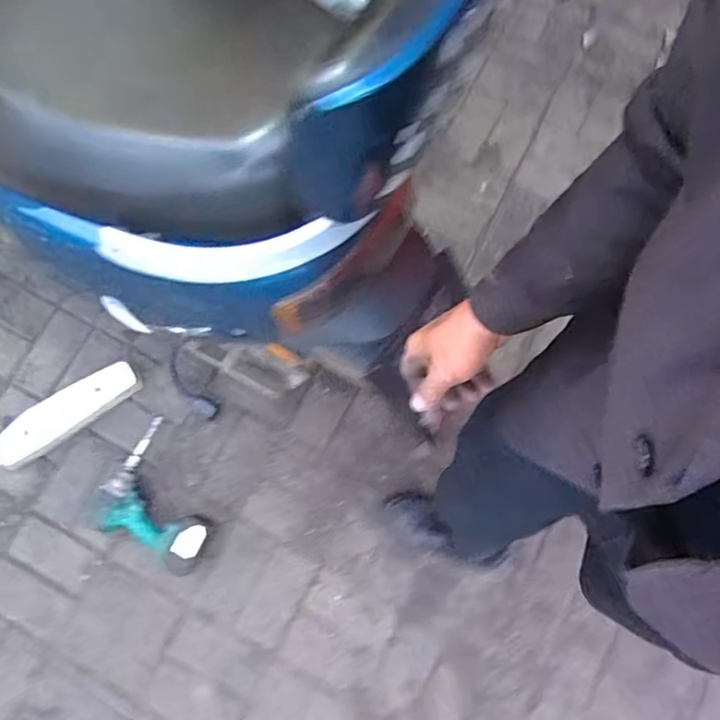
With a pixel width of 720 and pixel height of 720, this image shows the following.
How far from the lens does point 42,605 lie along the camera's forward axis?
1.153 m

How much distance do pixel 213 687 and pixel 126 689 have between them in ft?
0.582

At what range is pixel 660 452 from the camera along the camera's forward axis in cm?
26.6

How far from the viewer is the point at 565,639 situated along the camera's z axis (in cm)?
114.6

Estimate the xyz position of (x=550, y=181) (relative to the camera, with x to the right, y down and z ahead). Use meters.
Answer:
(0.483, -0.452, 1.414)

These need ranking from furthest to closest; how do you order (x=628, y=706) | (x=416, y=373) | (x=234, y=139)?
(x=628, y=706) > (x=416, y=373) > (x=234, y=139)

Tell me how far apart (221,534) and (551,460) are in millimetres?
850

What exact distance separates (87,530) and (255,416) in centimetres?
42.2

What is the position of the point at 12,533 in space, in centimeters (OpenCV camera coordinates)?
(-73.7, 36.7, 118.3)

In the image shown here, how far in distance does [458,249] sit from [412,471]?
1.780ft

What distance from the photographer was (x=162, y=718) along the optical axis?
3.646 ft

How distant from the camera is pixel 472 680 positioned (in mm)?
1135

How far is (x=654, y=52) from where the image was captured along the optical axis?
152.1 centimetres

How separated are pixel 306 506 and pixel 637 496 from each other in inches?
38.57

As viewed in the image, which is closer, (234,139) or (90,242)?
(234,139)

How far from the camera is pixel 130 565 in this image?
46.10 inches

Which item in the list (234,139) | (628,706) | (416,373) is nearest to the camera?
(234,139)

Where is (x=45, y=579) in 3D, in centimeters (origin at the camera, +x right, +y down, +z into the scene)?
(-65.4, 45.6, 116.2)

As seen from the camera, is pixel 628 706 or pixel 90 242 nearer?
pixel 90 242

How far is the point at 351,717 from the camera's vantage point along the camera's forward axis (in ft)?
3.643

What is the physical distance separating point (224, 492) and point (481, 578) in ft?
1.868

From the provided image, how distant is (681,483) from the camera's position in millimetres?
250

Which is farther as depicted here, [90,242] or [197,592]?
[197,592]
